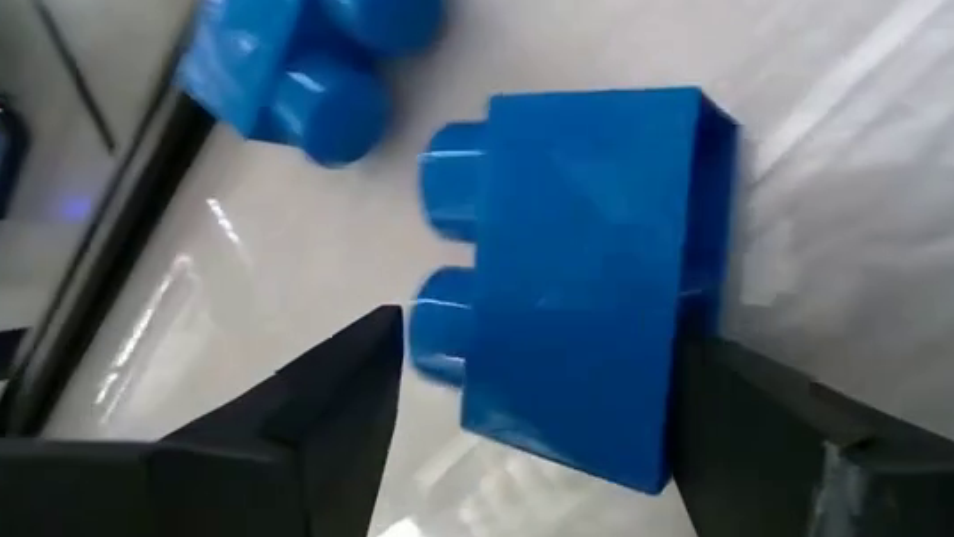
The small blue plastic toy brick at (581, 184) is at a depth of 89 millimeters.
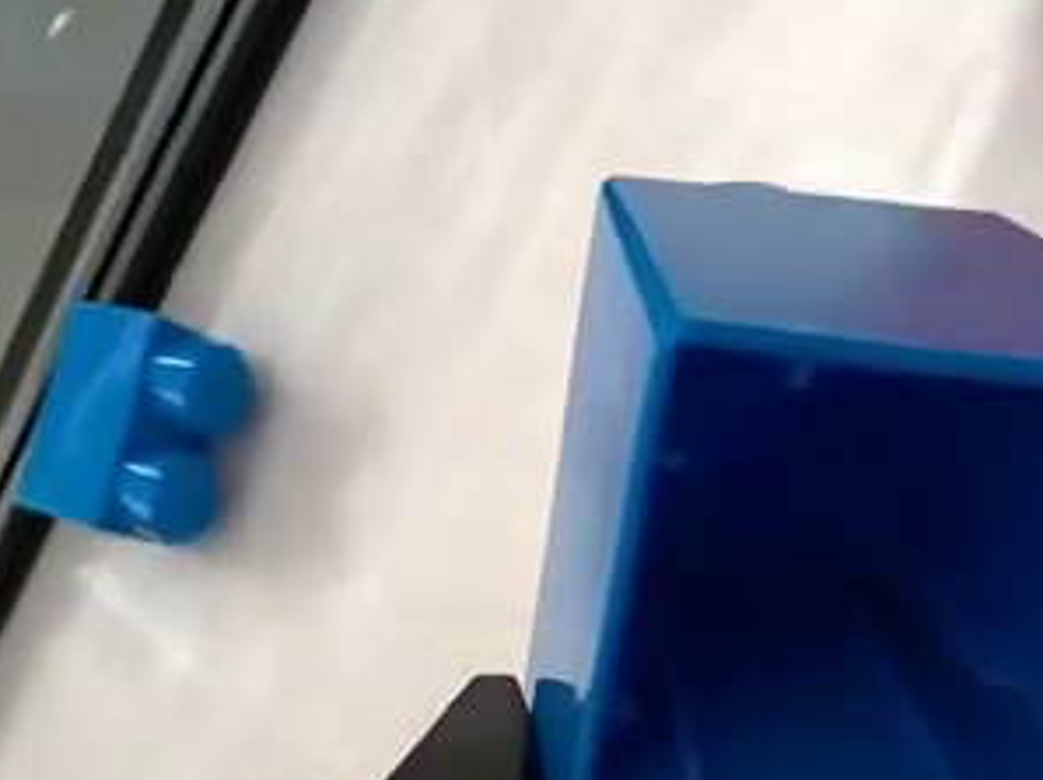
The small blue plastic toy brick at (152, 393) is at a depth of 312 millimeters.
